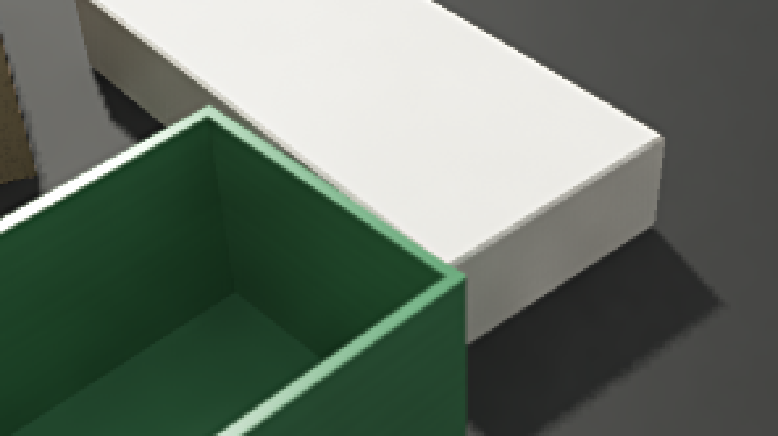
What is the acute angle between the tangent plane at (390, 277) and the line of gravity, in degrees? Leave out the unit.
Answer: 0
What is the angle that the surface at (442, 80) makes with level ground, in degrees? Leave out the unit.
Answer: 0
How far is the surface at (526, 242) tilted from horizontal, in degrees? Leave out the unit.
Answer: 90
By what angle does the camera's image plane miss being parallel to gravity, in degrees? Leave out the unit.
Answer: 41
